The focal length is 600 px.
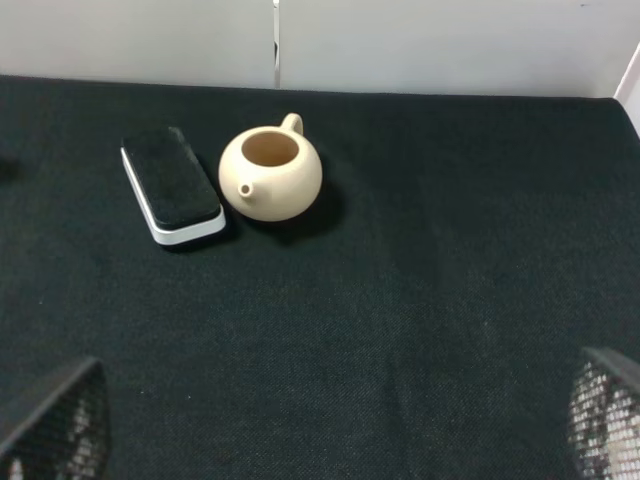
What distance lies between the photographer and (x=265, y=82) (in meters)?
0.662

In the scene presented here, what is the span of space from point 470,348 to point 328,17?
1.188ft

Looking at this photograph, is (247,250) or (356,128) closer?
(247,250)

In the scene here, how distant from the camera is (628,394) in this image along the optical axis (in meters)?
0.095

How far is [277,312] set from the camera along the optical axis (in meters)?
0.453

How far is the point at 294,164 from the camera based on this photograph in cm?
48.3

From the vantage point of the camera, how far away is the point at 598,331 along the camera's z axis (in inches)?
17.70

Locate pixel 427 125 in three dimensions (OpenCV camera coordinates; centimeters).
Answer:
(11.2, -12.2, 61.8)

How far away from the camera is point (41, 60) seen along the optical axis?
64.4 cm

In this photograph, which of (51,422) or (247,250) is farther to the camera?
(247,250)

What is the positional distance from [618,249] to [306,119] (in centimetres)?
31.4

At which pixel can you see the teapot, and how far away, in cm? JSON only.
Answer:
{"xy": [270, 174], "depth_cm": 47.4}

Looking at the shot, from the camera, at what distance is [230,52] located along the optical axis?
0.637m

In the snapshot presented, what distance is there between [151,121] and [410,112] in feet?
0.870

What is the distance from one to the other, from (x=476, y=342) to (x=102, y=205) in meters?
0.330

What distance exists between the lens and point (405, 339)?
1.445 ft

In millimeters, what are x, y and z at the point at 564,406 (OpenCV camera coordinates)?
(165, 108, 407)

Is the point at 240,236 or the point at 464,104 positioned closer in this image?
the point at 240,236
